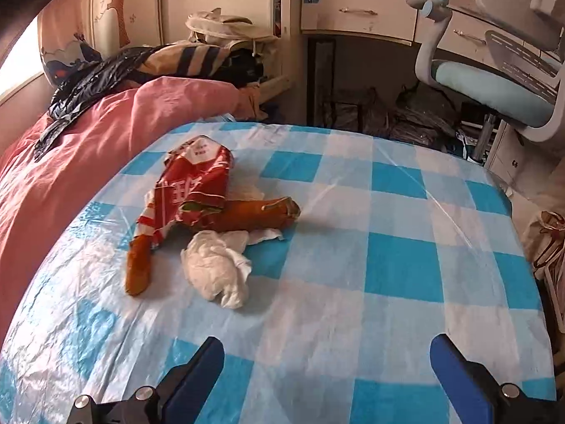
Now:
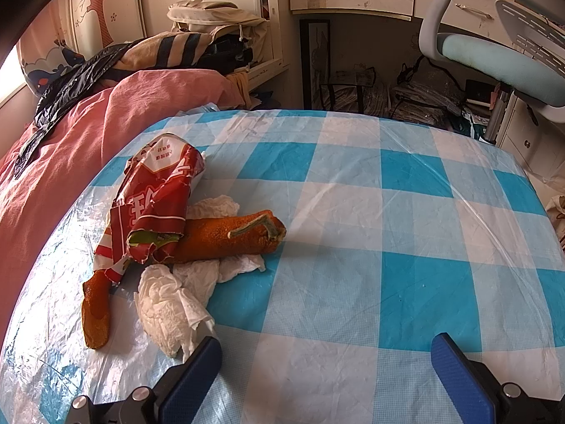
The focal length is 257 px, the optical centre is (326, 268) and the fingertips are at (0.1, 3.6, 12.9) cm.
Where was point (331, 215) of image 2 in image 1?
[332, 206]
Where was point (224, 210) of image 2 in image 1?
[253, 196]
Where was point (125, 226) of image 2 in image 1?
[167, 202]
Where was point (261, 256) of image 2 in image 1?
[279, 230]
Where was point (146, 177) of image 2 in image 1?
[186, 167]
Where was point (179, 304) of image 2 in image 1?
[229, 257]
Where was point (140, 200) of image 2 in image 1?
[181, 185]
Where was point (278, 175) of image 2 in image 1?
[292, 176]
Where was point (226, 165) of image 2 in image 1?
[250, 166]
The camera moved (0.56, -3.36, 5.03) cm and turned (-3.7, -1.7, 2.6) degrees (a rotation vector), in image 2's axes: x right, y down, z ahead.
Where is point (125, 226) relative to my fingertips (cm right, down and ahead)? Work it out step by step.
In image 1: (167, 202)
Lens distortion: too large to triangulate
Estimated depth ≈ 14.0 cm
Right of the camera ≈ -14.4 cm
Down from the camera ≈ -3.0 cm
From the fingertips = (right, down, depth) − fingertips = (-14.4, -3.0, 14.0) − (0.1, 3.6, 12.9) = (-14.5, -6.6, 1.1) cm
Between the fingers? no
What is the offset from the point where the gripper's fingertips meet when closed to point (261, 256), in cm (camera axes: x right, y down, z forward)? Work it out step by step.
In image 1: (279, 230)
Lens distortion: small
Corrected for the turn = (279, 230) rotated by (3.7, 1.7, -2.6) degrees = (284, 215)
Parallax in y = 215 − 256 = -41 px
Pixels from centre = 215 − 268 = -53 px
Depth = (focal length × move down − pixels from centre × move ahead) / parallax = (257 × (-3.36) − (-53) × 5.03) / (-41) = (-863.52 − (-266.59)) / (-41) = -596.93 / (-41) = 14.6 cm
Right of the camera = (x − centre x) × depth / focal length = (261 − 326) × 14.6 / 257 = -3.7 cm
Down from the camera = (y − centre y) × depth / focal length = (256 − 268) × 14.6 / 257 = -0.7 cm
From the fingertips = (right, down, depth) − fingertips = (-3.7, -0.7, 14.6) − (0.1, 3.6, 12.9) = (-3.8, -4.3, 1.7) cm
Between the fingers? no
